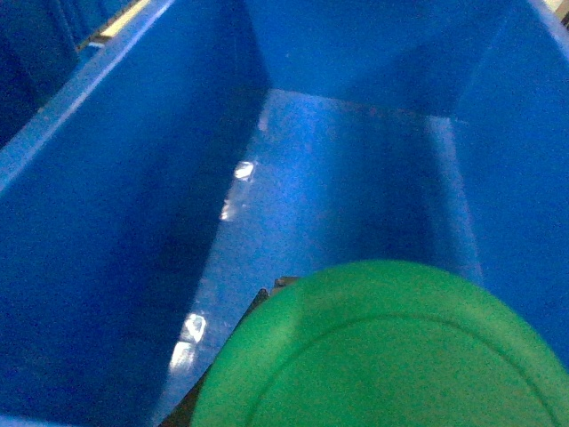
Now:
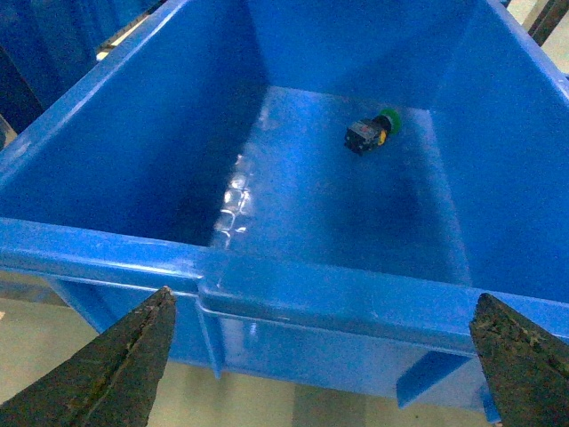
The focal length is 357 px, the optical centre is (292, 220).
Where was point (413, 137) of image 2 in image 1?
[431, 152]
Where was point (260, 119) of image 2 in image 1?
[259, 131]
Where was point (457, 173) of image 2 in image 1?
[480, 204]
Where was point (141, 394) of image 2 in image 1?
on the gripper
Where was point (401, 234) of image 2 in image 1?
hidden
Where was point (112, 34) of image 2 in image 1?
[100, 24]
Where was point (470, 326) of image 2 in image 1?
on the gripper
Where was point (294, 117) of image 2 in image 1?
[296, 129]
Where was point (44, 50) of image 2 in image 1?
[13, 57]
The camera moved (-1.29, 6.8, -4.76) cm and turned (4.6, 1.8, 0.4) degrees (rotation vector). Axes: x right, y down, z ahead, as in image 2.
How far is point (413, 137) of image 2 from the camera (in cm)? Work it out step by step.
In image 1: (431, 152)
Lens distortion: small
Corrected for the turn = (431, 152) rotated by (-4.6, -1.8, -0.4) degrees = (416, 181)
Shift in y = 181 − 137 = 44 px
Pixels from centre = 181 − 220 = -39 px
Depth = (focal length × move down − pixels from centre × move ahead) ÷ shift = (357 × 6.8 − (-39) × (-4.76)) ÷ 44 = (2427.6 − 185.64) ÷ 44 = 2241.96 ÷ 44 = 51.0 cm
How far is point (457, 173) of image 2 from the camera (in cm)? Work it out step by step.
In image 1: (480, 204)
Lens distortion: small
Corrected for the turn = (480, 204) rotated by (-4.6, -1.8, -0.4) degrees = (466, 231)
Shift in y = 231 − 173 = 58 px
Pixels from centre = 231 − 220 = 11 px
Depth = (focal length × move down − pixels from centre × move ahead) ÷ shift = (357 × 6.8 − 11 × (-4.76)) ÷ 58 = (2427.6 − (-52.36)) ÷ 58 = 2479.96 ÷ 58 = 42.8 cm
